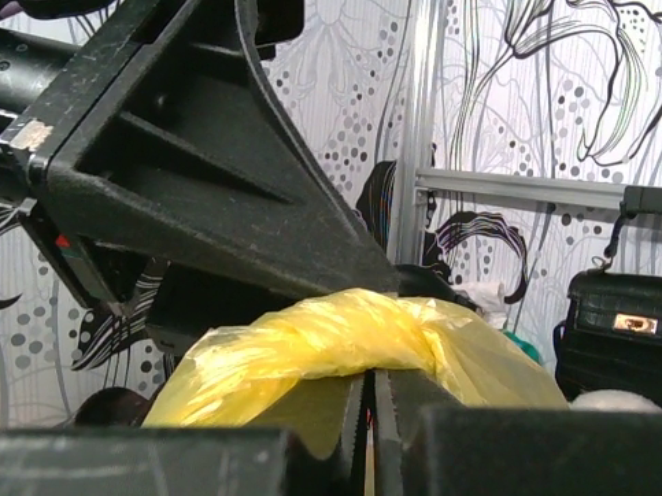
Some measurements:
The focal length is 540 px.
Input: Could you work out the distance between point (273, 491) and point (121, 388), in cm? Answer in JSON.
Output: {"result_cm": 73.1}
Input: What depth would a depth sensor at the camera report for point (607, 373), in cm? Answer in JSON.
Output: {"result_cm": 57.4}
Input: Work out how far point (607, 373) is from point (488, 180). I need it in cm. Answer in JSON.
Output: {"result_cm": 32.4}
